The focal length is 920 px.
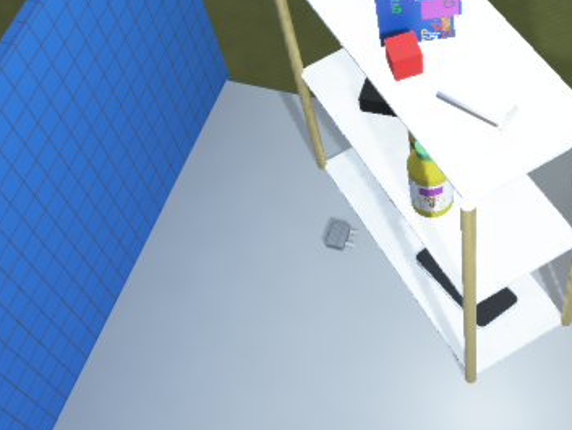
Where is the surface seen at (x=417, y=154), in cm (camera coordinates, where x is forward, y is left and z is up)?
(106.5, -15.3, 7.0)

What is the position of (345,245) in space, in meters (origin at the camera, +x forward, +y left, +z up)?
(1.412, -0.093, -0.048)

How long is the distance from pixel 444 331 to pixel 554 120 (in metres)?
0.480

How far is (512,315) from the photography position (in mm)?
1305

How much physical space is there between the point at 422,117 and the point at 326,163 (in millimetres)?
559

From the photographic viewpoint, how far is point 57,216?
1.245 metres

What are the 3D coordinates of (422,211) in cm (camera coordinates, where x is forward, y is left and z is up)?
(114.1, -17.1, 0.4)

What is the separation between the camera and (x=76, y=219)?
1.290 meters

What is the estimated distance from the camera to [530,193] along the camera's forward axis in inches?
44.85

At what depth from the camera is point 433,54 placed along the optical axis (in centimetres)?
98.5

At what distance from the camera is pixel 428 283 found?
135.7 cm

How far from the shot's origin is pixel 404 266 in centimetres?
137.8

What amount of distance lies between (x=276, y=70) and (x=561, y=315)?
1531 millimetres

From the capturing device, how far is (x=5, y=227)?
3.762 feet

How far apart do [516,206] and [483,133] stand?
24.1 centimetres

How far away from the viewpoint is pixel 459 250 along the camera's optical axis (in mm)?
1116
